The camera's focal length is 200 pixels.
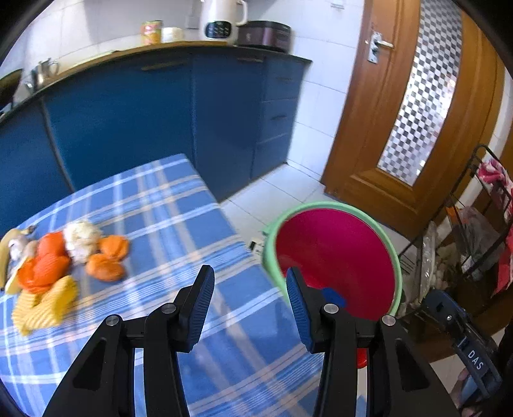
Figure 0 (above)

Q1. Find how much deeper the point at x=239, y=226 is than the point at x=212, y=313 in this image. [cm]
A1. Around 80.9 centimetres, I think.

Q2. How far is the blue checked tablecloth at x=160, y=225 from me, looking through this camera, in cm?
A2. The depth is 25.2 centimetres.

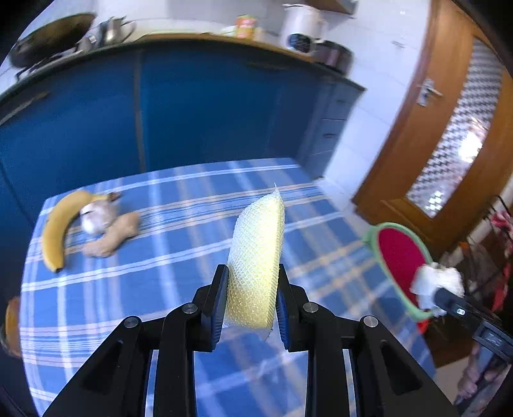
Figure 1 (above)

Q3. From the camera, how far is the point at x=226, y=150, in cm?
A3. Roughly 63.7 centimetres.

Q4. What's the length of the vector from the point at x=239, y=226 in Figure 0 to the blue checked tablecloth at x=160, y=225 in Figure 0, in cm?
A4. 74.1 centimetres or so.

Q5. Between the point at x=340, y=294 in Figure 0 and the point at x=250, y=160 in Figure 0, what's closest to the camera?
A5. The point at x=340, y=294 in Figure 0 is nearer the lens.

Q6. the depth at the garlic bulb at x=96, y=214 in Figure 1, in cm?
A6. Somewhere near 19.9 centimetres.

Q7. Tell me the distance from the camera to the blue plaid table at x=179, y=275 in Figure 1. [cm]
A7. Its depth is about 20.7 centimetres.

